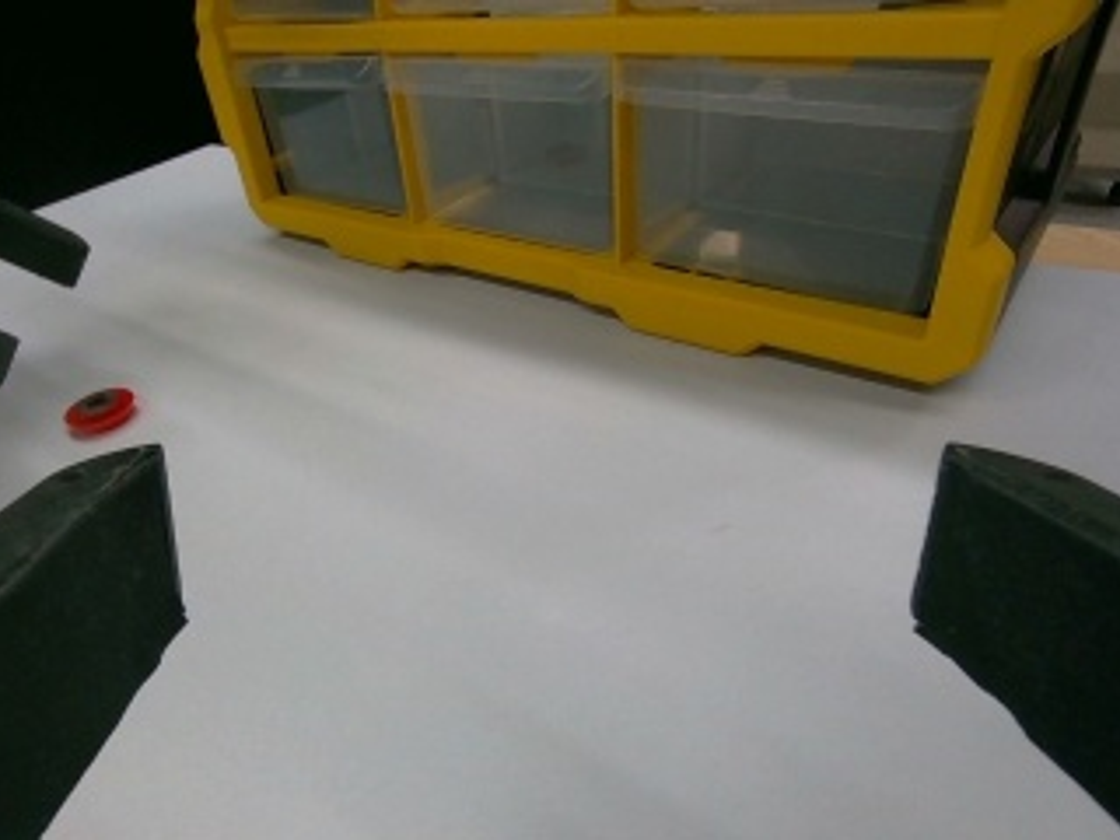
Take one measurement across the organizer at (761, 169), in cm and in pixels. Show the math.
True size ≈ 40.6 cm
Opposite edges: (246, 192), (1058, 192)
Size in the image = 1058 - 246 = 812 px
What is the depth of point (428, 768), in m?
0.17
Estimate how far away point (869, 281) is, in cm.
26.4
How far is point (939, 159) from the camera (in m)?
0.23
